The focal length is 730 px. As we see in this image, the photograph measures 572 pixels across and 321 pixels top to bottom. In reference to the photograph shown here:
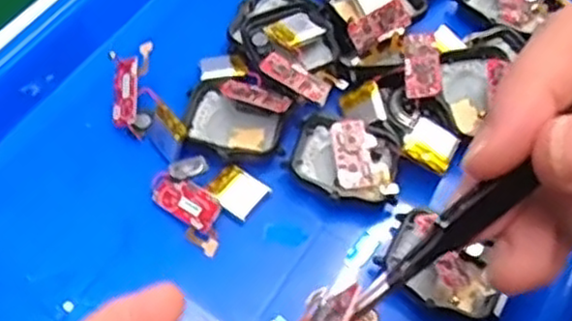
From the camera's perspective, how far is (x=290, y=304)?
288mm

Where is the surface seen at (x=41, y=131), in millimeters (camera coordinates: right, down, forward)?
(-110, -13, 318)

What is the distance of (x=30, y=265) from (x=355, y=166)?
137 mm

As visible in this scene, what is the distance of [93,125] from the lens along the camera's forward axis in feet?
1.048

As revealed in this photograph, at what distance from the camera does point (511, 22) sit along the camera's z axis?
0.370 meters

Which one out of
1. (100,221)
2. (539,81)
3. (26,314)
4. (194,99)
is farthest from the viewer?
(194,99)

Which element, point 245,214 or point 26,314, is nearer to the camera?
point 26,314

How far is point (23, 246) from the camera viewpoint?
286 millimetres

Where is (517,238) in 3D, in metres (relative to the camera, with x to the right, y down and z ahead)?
(0.056, 0.019, 0.181)

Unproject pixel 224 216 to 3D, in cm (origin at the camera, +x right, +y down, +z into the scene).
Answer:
(-2.5, 2.2, 29.4)

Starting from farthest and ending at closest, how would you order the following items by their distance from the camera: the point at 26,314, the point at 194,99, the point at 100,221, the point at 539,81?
the point at 194,99
the point at 100,221
the point at 26,314
the point at 539,81

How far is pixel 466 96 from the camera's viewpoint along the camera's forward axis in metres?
0.335

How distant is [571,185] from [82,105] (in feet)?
0.733

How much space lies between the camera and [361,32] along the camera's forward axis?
13.08 inches

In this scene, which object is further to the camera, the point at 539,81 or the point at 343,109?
the point at 343,109

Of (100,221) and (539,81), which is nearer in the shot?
(539,81)

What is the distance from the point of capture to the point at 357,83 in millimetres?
333

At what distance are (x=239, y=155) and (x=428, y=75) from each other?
0.294ft

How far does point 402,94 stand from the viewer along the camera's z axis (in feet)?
1.069

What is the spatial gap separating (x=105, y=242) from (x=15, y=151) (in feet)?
0.208

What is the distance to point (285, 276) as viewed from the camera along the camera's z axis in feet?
0.953

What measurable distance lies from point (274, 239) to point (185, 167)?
4.6 cm

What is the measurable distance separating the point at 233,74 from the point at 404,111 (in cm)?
7.8
